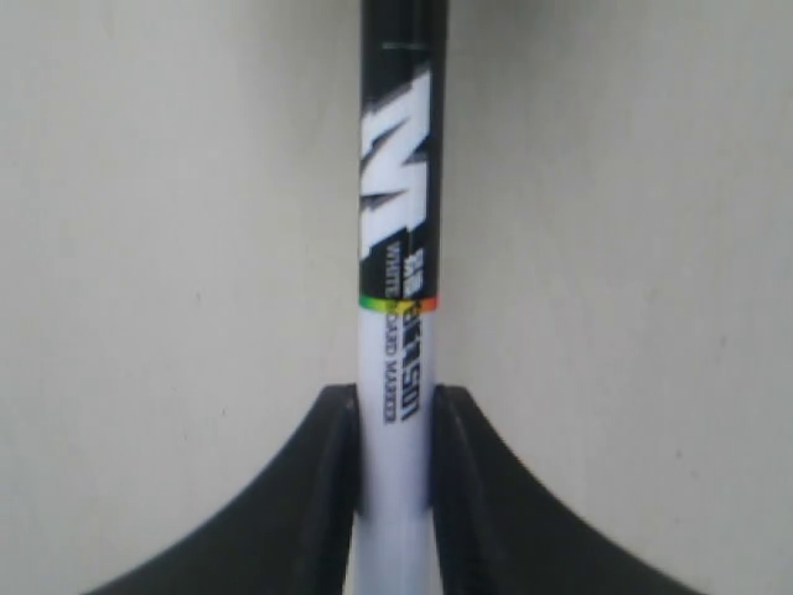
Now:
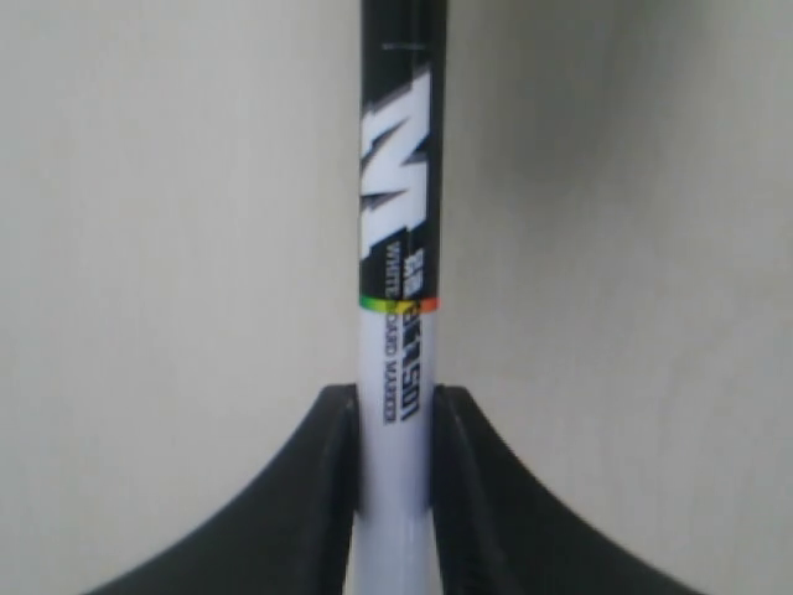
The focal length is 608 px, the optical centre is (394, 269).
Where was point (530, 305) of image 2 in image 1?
out of view
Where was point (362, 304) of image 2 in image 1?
moved
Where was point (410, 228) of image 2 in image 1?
moved
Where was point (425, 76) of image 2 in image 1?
moved
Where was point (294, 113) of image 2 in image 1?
out of view
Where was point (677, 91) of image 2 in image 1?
out of view
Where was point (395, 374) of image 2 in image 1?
moved
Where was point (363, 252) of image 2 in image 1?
moved
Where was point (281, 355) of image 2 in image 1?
[233, 121]
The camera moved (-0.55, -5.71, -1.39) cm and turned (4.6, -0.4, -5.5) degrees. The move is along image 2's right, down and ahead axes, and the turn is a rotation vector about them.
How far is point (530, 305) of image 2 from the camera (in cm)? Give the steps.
Match in image 1: out of view, so can't triangulate
Estimated depth ≈ 14.5 cm
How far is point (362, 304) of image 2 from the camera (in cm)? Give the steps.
Match in image 1: it moved, so can't triangulate
Estimated depth ≈ 10.4 cm
